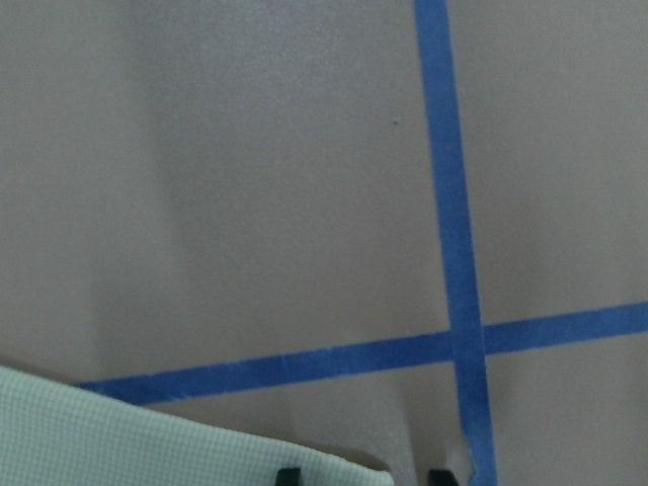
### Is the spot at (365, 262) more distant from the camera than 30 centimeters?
Nope

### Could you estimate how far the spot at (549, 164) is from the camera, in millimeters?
Roughly 149 millimeters from the viewpoint.

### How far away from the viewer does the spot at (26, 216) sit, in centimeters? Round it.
15 centimeters, roughly.

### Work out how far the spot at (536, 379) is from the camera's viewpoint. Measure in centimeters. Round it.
15 centimeters, roughly.

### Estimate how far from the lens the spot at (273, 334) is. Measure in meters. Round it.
Approximately 0.15 meters.

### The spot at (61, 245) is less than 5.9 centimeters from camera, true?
Nope

